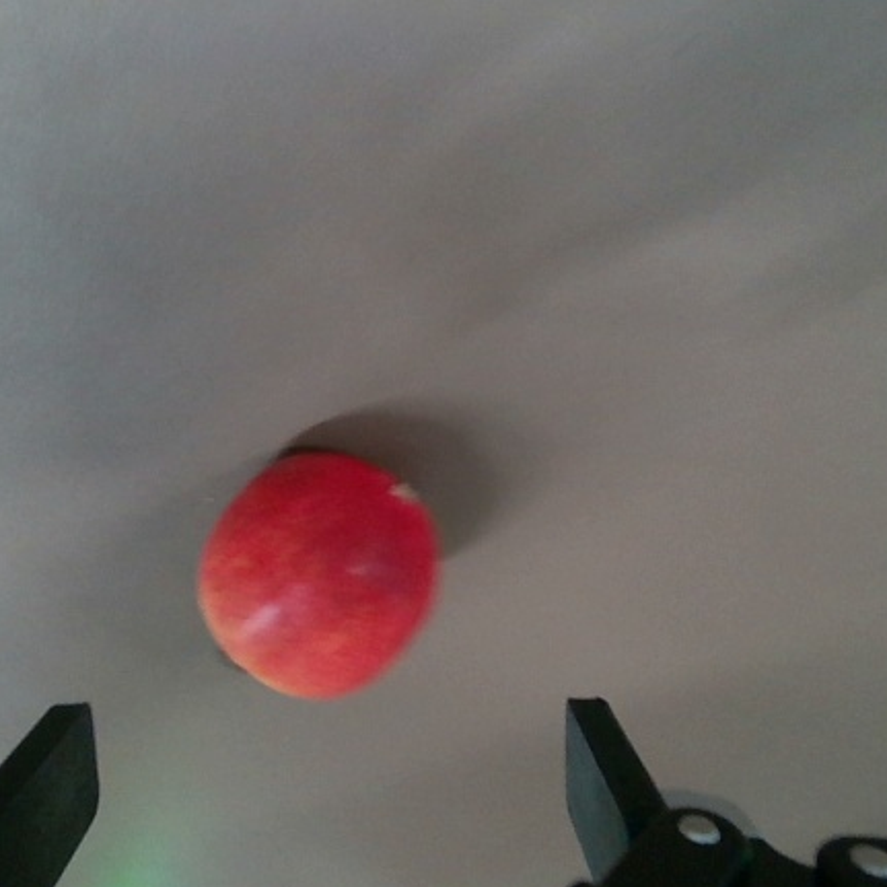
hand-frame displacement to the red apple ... 7 millimeters left, 12 millimeters up and 74 millimeters forward
